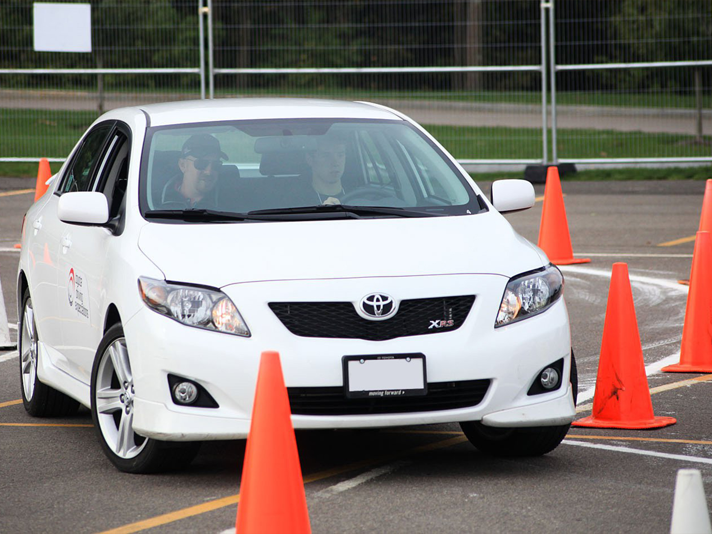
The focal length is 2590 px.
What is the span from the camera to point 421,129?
1329 centimetres

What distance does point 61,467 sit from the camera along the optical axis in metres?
11.5

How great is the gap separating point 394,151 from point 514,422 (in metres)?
2.73

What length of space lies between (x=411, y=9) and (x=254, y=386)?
2915cm

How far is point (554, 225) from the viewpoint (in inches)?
960

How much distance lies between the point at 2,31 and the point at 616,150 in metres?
9.68

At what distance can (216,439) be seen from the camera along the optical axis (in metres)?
10.3

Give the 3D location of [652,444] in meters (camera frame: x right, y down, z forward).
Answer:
(1.38, 0.82, 12.07)

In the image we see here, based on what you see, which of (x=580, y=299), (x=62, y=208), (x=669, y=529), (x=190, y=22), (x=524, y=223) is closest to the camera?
(x=669, y=529)

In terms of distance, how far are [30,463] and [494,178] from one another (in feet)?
88.5

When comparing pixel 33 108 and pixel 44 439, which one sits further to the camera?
pixel 33 108

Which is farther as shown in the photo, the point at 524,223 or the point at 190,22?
the point at 190,22

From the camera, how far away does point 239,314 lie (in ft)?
33.6

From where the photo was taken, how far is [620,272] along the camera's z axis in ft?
40.2

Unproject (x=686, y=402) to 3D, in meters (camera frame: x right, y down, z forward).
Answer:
(1.76, 0.72, 13.83)

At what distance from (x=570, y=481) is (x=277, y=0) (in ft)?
98.2

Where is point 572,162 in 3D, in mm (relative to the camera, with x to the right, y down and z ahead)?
(3211, -1547, 38433)

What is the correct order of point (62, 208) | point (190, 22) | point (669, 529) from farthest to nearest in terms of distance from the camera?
point (190, 22)
point (62, 208)
point (669, 529)

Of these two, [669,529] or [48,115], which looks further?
[48,115]

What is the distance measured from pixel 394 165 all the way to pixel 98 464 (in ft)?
7.78

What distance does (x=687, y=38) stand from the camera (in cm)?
3747

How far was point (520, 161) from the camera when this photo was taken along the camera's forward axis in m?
38.2

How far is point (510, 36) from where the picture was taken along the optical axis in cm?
3842
